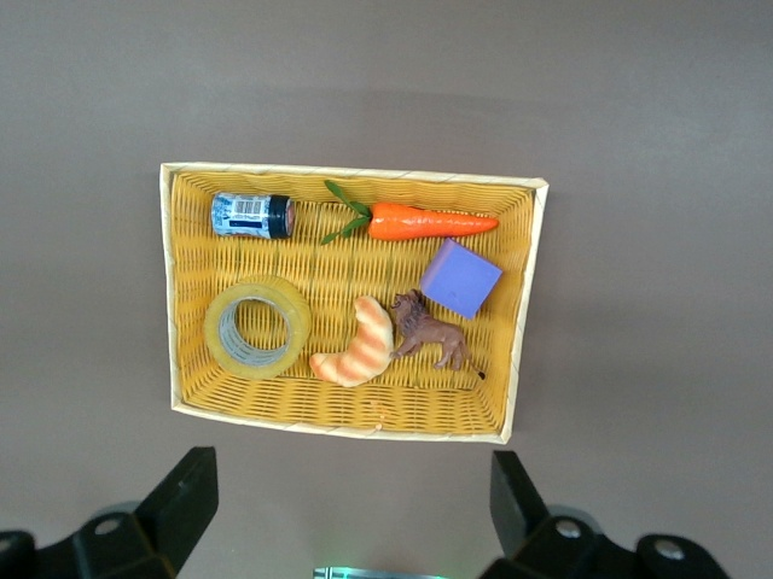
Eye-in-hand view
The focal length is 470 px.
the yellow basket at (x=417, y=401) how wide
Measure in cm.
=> 38.4 cm
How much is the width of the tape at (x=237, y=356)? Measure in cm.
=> 11.8 cm
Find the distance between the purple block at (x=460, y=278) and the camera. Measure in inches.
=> 19.2 in
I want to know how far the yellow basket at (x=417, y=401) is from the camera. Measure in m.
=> 0.559 m
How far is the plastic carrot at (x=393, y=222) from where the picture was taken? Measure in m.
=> 0.504 m
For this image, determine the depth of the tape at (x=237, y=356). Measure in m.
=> 0.535 m
